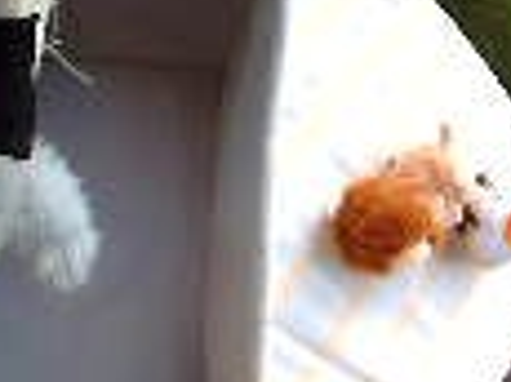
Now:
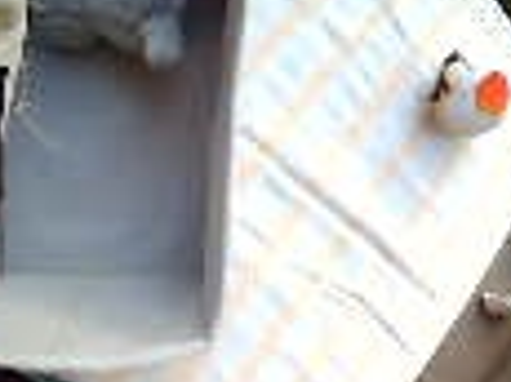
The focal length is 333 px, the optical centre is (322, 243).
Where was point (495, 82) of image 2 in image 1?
out of view
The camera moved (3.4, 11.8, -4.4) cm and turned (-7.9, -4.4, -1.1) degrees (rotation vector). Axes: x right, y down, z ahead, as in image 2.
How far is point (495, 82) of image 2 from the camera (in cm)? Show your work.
Match in image 1: out of view, so can't triangulate
Depth by eye ≈ 33.5 cm
